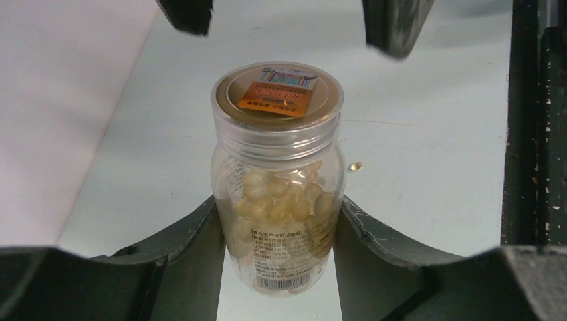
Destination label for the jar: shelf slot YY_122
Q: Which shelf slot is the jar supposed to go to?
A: The jar should go to shelf slot YY_122.
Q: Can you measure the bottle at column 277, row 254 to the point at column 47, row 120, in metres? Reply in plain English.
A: Straight line: 0.606 m.
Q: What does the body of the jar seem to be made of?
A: It seems to be made of clear plastic or glass.
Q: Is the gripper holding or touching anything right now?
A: Yes, the black fingers are around a clear jar with pale yellow pieces inside.
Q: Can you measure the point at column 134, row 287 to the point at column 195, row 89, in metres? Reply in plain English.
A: Straight line: 0.540 m.
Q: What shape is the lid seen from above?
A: Round, like a disc
